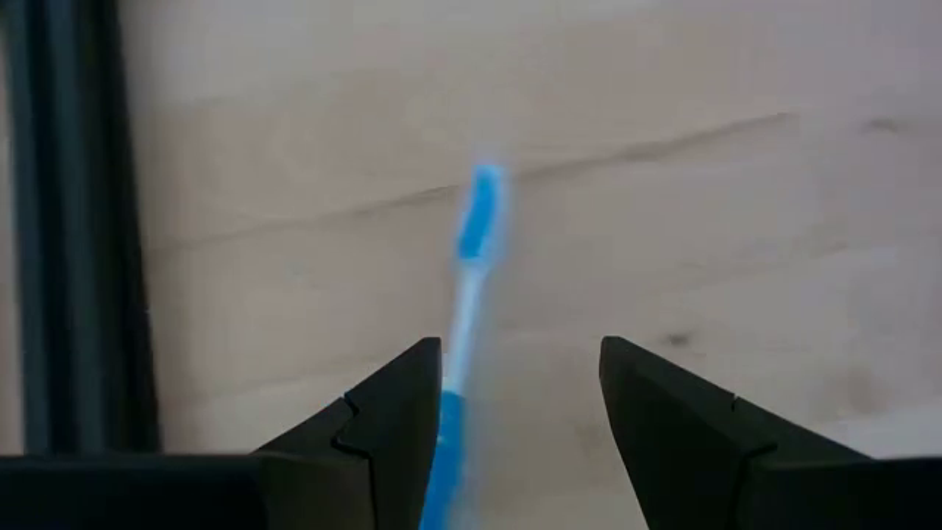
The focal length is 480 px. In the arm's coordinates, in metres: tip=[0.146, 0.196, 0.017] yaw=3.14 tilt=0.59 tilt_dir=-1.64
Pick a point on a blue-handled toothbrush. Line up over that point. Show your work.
Blue-handled toothbrush: at (468, 293)
Going straight down, the gripper lands at: (507, 358)
Error right in the image ≈ -0.011 m
Error up in the image ≈ 0.018 m
Image right, in the arm's axes = (cos(yaw), sin(yaw)) = (cos(3.14), sin(3.14)) = (-1.000, 0.002)
Image up, in the arm's axes = (-sin(yaw), cos(yaw)) = (-0.002, -1.000)
Move = error right × image right + error up × image up = -0.011 × (-1.000, 0.002) + 0.018 × (-0.002, -1.000) = (0.011, -0.018) m
New position = tip + move = (0.146, 0.196) + (0.011, -0.018) = (0.157, 0.178) m
Distance to move = √(0.011² + (-0.018)²) = 0.021 m
Lined up before the move (within 0.02 m)? 0.021 ≥ 0.02, so no
